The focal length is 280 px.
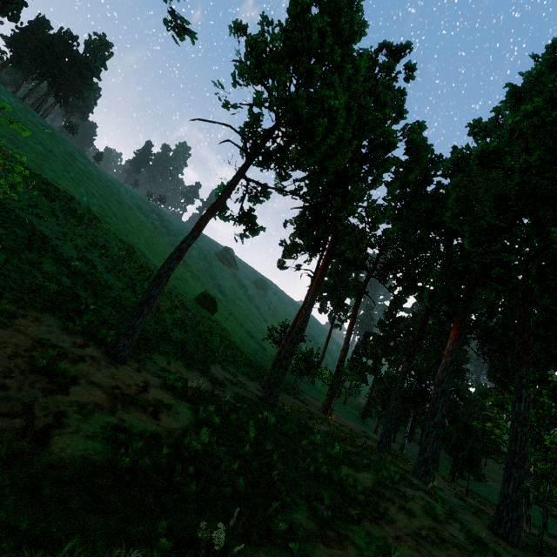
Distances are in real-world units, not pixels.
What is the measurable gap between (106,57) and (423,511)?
112 m

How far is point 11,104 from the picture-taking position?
46.3 metres

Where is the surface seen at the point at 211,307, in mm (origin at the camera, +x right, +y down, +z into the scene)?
(-10187, 4403, 42062)

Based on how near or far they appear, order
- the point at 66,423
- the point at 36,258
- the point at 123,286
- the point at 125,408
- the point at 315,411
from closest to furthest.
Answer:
the point at 66,423, the point at 125,408, the point at 36,258, the point at 123,286, the point at 315,411

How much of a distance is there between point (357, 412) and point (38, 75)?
116 meters

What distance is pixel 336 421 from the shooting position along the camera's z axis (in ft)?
93.3

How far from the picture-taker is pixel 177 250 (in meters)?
12.4

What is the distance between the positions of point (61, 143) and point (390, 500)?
79.1 meters

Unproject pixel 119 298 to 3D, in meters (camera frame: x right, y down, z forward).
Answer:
(-11.35, 1.46, 19.91)

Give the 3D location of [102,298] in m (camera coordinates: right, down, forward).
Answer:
(-11.06, 1.23, 17.48)

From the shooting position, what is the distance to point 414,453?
41719 mm

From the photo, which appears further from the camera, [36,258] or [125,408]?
[36,258]

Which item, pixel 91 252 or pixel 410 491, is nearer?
pixel 410 491

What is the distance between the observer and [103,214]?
3781 cm

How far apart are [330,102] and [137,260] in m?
27.4

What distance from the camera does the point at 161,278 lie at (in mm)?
11820

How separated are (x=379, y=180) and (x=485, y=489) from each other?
42782mm

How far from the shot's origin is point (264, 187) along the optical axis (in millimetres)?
15453

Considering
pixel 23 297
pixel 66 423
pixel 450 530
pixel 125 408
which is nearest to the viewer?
pixel 66 423

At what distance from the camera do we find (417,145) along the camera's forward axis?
689 inches

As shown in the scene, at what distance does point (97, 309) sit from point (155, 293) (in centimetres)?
634

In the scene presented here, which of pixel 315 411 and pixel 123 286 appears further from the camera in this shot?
pixel 315 411

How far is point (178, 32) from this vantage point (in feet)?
34.8
